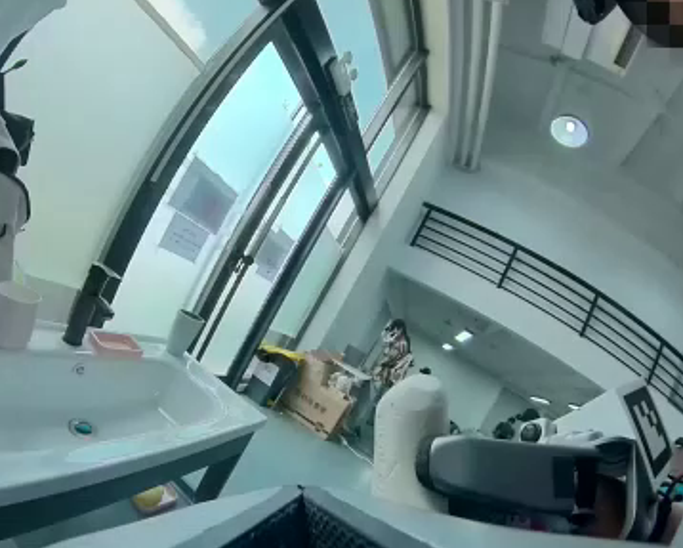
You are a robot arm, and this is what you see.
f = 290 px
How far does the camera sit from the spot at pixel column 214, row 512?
6.3cm
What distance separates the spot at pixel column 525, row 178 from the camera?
485.0cm
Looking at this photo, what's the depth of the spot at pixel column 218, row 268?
185.5cm
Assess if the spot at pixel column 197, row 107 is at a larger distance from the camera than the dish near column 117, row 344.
yes
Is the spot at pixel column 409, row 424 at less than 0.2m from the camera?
yes
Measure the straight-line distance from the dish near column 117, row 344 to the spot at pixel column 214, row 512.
65.4cm
